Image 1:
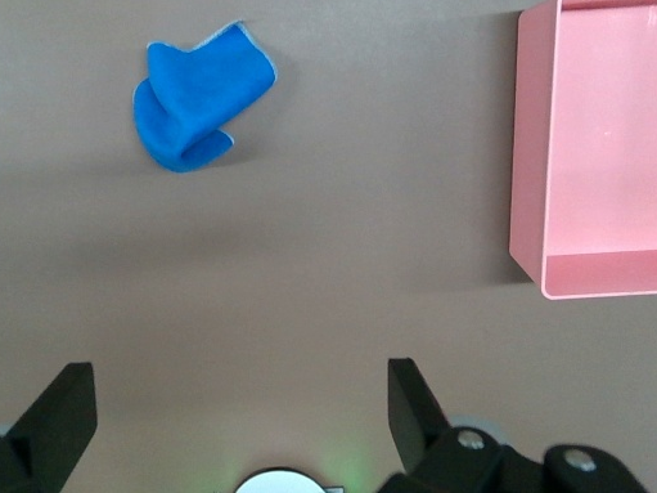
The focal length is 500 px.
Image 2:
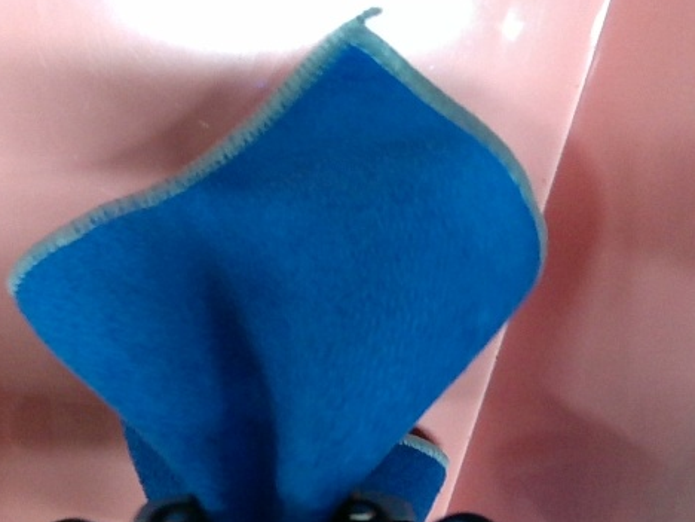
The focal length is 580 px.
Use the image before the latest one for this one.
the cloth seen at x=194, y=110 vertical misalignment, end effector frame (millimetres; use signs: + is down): -97
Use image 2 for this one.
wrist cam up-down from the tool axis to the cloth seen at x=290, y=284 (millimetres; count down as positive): -55
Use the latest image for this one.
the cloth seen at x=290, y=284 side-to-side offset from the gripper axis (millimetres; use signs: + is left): -3
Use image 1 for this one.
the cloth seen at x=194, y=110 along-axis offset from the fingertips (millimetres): 372
